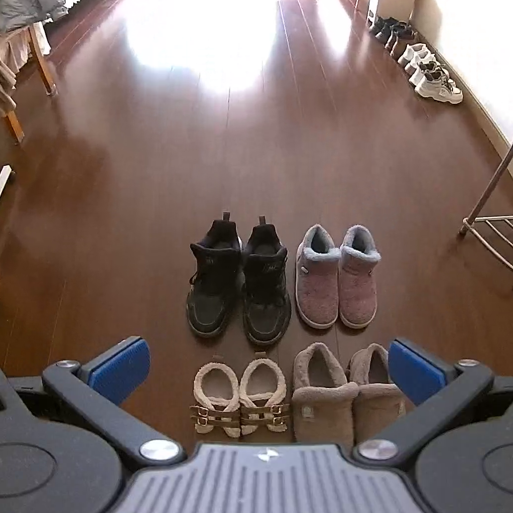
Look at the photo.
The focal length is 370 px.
<question>Does the black sneaker seen at (x=213, y=292) fit in 4.4 centimetres of space side to side?</question>
<answer>no</answer>
<question>The black sneaker seen at (x=213, y=292) length (centimeters)?</question>
<answer>27.8 centimetres</answer>
<question>Between the pale sneaker seen at (x=437, y=87) and the black sneaker seen at (x=213, y=292), what's closest to the camera?</question>
<answer>the black sneaker</answer>
